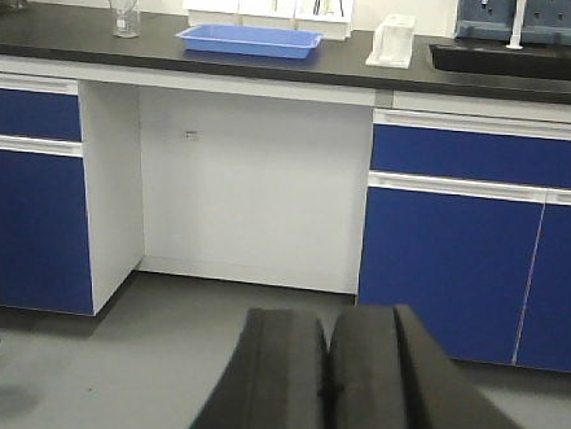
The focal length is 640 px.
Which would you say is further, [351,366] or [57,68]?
[57,68]

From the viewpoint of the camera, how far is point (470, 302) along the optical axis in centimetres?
151.5

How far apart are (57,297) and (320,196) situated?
29.35 inches

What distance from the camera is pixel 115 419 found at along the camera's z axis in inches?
58.43

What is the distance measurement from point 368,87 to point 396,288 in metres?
0.494

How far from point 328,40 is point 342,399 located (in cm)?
172.3

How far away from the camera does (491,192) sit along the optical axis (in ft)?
4.595

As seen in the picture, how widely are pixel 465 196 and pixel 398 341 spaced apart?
4.493 feet

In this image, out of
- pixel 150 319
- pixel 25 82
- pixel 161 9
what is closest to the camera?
pixel 25 82

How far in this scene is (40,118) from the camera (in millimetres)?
1516

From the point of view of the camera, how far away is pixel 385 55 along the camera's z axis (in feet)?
4.743

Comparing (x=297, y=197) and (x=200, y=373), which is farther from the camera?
(x=297, y=197)

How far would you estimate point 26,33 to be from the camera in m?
1.593

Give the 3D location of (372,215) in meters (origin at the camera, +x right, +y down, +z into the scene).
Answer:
(0.200, 0.004, 1.471)

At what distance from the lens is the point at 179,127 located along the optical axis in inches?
72.77

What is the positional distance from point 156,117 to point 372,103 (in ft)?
2.416

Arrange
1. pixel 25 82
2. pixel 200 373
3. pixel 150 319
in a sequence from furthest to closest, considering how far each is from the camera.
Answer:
1. pixel 150 319
2. pixel 200 373
3. pixel 25 82

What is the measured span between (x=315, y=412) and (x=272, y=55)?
1.433 metres

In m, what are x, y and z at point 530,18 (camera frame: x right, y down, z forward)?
(0.739, -0.591, 1.883)

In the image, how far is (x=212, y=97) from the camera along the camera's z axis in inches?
70.73

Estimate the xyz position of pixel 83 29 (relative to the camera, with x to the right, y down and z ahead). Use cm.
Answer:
(-52.5, -48.5, 170.1)

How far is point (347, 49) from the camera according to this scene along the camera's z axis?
1618 millimetres
